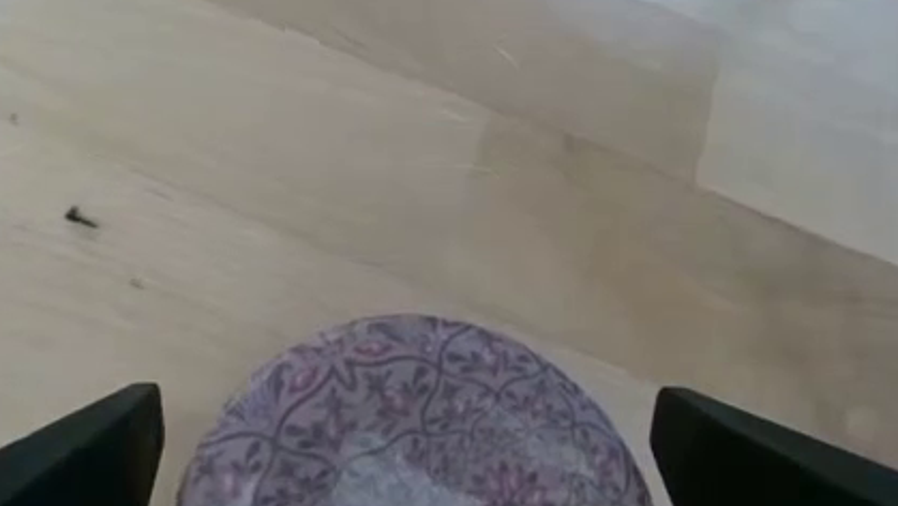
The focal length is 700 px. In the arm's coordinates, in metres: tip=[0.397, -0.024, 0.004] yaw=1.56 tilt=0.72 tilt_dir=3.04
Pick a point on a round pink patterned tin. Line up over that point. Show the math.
Round pink patterned tin: at (418, 496)
Spot straight below the gripper: (417, 415)
Offset right in the image ≈ -0.004 m
Offset up in the image ≈ -0.014 m
Image right, in the arm's axes = (cos(yaw), sin(yaw)) = (cos(1.56), sin(1.56)) = (0.011, 1.000)
Image up, in the arm's axes = (-sin(yaw), cos(yaw)) = (-1.000, 0.011)
Move = offset right × image right + offset up × image up = -0.004 × (0.011, 1.000) + (-0.014) × (-1.000, 0.011) = (0.014, -0.004) m
New position = tip + move = (0.397, -0.024) + (0.014, -0.004) = (0.411, -0.028) m
Length of the move = √(0.014² + (-0.004)²) = 0.015 m
Lined up before moving (within 0.02 m)? 0.015 < 0.02, so yes
